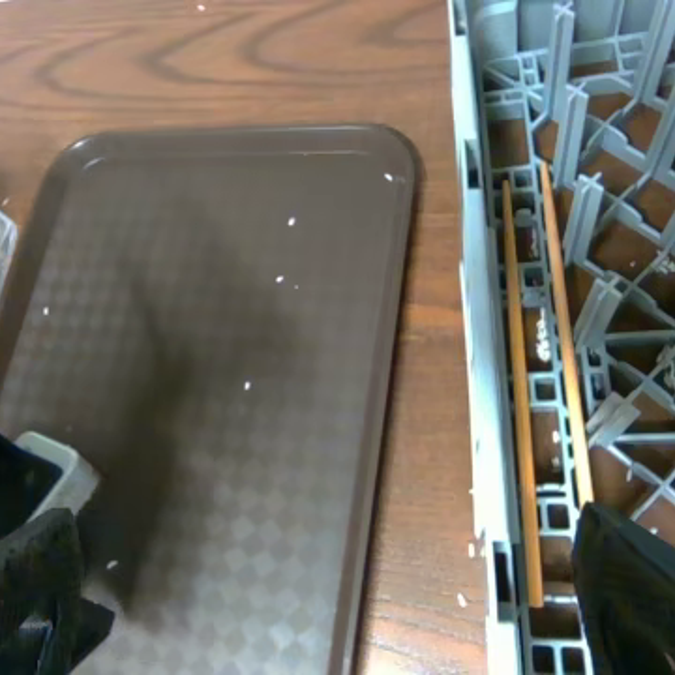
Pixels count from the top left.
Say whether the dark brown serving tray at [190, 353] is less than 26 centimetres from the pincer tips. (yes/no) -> no
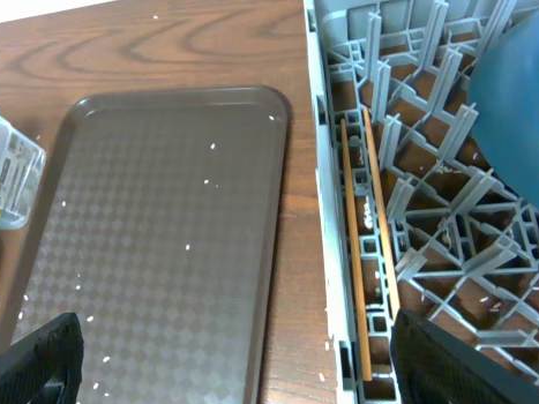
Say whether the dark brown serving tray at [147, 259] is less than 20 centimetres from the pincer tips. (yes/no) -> no
